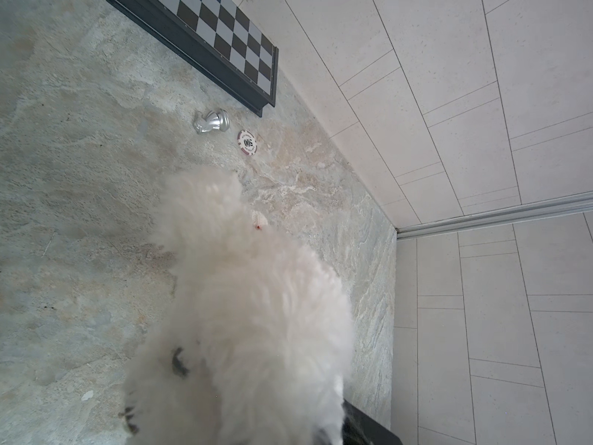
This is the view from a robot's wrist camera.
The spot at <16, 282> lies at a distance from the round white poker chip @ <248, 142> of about 13.1 inches.
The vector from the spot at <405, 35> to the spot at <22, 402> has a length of 27.4 inches.
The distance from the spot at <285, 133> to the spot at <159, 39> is 9.9 inches.
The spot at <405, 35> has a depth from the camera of 19.3 inches.
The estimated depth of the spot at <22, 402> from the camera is 7.1 inches.
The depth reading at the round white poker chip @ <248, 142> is 16.9 inches.
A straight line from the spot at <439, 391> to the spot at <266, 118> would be 30.1 inches long.
